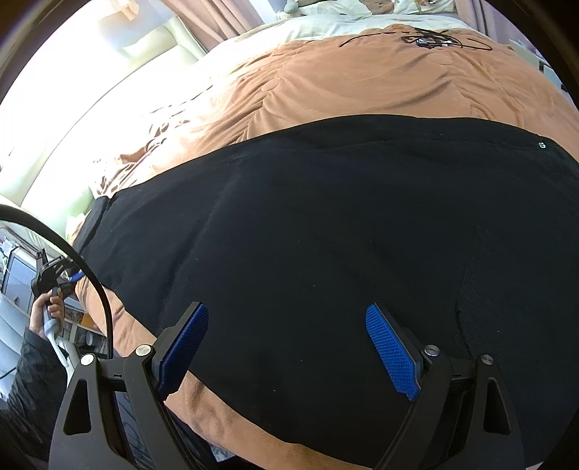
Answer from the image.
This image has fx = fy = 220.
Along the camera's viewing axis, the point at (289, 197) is 20.7 cm out.
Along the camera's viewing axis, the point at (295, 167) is 22.9 cm out.
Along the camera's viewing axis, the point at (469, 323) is 9.6 cm out.
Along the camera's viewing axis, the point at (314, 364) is 13.0 cm out.
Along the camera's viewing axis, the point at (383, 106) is 27.3 cm out.
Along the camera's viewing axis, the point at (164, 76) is 103.1 cm out.
